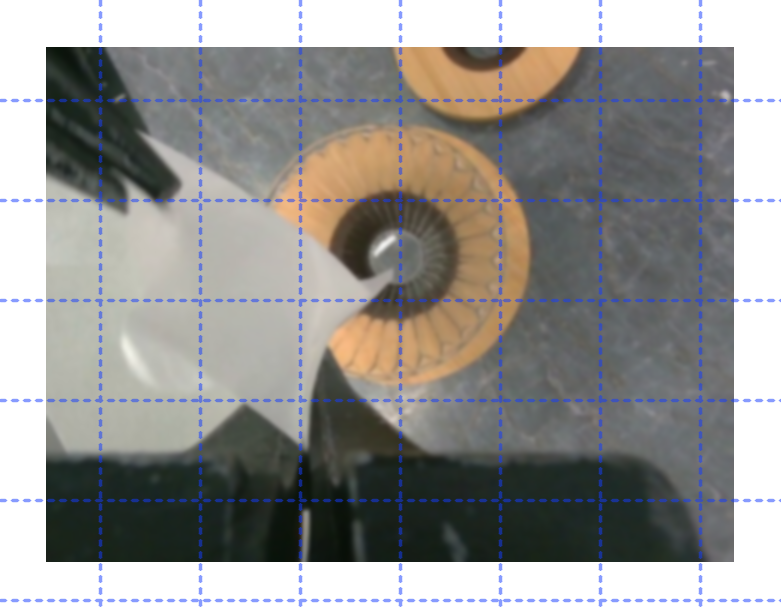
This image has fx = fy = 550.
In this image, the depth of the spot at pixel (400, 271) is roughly 258 millimetres.
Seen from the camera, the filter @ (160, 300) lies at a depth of 126 millimetres.
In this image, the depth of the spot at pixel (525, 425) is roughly 396 millimetres.
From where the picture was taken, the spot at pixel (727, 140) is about 366 millimetres away.
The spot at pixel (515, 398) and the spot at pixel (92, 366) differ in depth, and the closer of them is the spot at pixel (92, 366).
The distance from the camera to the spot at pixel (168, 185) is 107 millimetres.
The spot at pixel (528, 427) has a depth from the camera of 396 millimetres.
